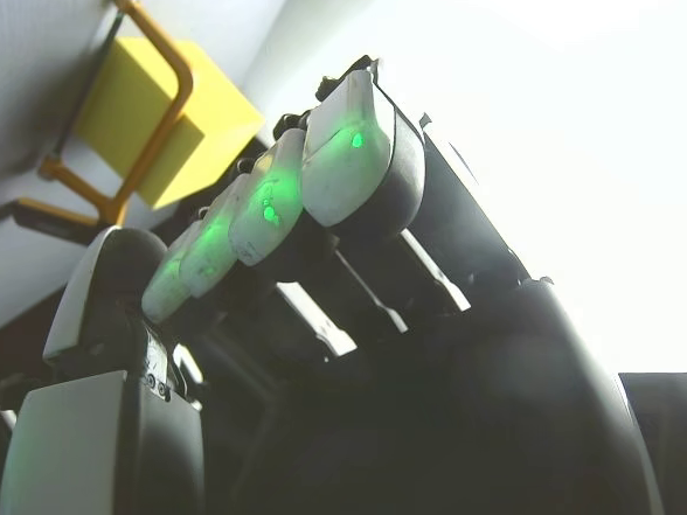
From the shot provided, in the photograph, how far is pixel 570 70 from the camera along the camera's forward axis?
0.487m

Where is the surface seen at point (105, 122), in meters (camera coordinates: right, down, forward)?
(-0.214, -0.122, 0.365)

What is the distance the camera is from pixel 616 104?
1.621 ft

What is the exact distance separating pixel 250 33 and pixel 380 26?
169 mm

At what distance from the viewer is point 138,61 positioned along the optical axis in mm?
335

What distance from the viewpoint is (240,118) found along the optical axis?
0.416 meters

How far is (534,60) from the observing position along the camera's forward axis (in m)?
0.492

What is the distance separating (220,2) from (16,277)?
0.448 metres

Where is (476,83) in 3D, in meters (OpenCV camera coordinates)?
(0.183, -0.239, 0.533)

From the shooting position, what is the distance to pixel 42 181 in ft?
1.351

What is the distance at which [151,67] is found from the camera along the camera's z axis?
343 millimetres

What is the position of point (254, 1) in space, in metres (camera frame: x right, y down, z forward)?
(-0.101, -0.292, 0.459)

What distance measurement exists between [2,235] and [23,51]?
24.5 centimetres

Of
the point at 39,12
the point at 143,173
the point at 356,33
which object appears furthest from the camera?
the point at 356,33

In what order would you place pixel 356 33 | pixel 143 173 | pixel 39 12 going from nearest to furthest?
pixel 39 12, pixel 143 173, pixel 356 33

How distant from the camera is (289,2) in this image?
1.740 ft

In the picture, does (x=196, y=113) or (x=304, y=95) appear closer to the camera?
(x=196, y=113)

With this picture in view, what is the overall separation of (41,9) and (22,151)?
0.143 metres

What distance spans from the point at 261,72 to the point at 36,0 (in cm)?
39.4

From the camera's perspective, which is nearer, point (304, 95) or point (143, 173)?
point (143, 173)

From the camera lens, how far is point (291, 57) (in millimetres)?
588

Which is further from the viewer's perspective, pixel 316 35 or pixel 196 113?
pixel 316 35

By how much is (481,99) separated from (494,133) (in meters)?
0.054
